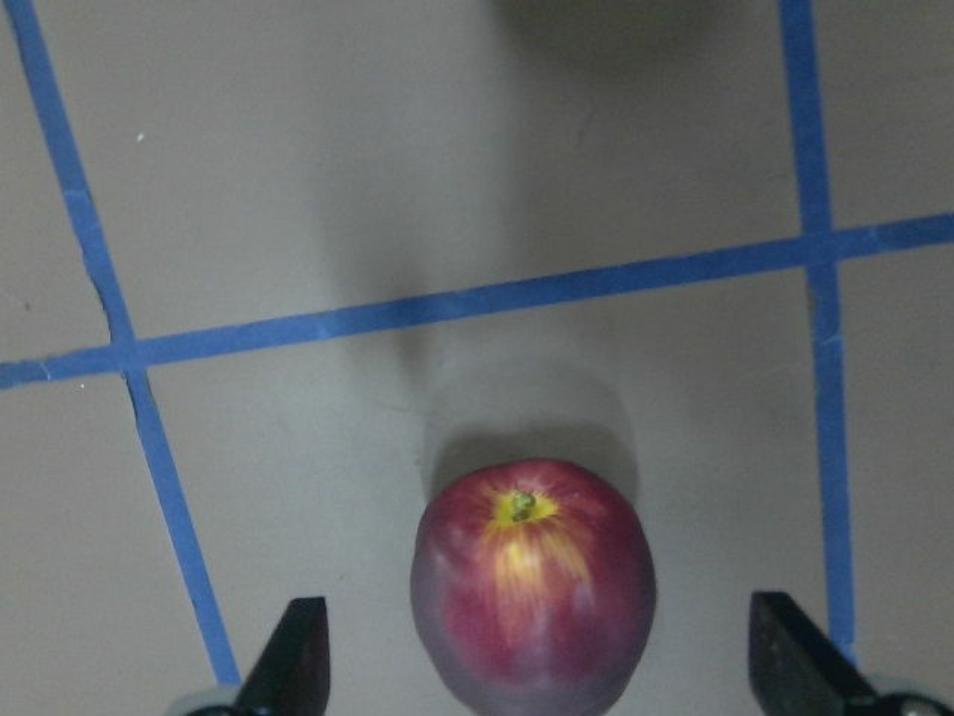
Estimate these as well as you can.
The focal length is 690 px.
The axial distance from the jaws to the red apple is 1.6 in.
